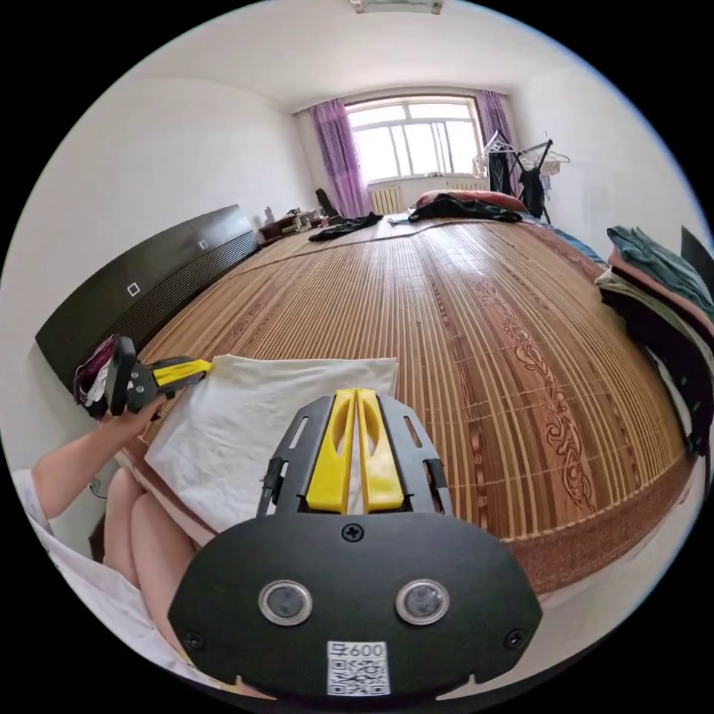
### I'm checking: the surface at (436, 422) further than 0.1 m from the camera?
Yes

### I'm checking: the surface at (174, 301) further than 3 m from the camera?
No

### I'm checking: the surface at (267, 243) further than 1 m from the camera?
Yes

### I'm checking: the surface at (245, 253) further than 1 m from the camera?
Yes

